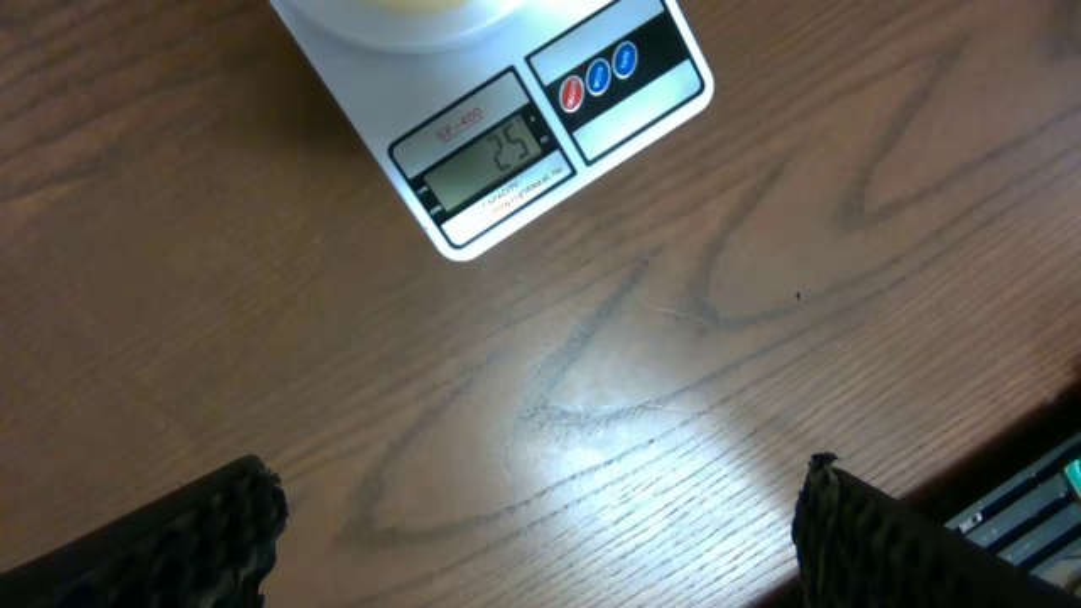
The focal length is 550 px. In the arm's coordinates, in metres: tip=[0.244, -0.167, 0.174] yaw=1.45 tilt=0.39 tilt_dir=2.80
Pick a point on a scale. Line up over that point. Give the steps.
Scale: at (504, 95)
Spot straight below the gripper: (511, 344)
Offset right in the picture ≈ -0.005 m
Offset up in the picture ≈ 0.115 m
Picture right, in the arm's axes = (cos(yaw), sin(yaw)) = (cos(1.45), sin(1.45)) = (0.121, 0.993)
Picture up, in the arm's axes = (-sin(yaw), cos(yaw)) = (-0.993, 0.121)
Move = offset right · picture right + offset up · picture up = -0.005 · (0.121, 0.993) + 0.115 · (-0.993, 0.121) = (-0.115, 0.009) m
New position = tip + move = (0.244, -0.167) + (-0.115, 0.009) = (0.129, -0.158) m
Distance to move = √((-0.115)² + 0.009²) = 0.115 m
Lined up already (within 0.02 m)? 0.115 ≥ 0.02, so no
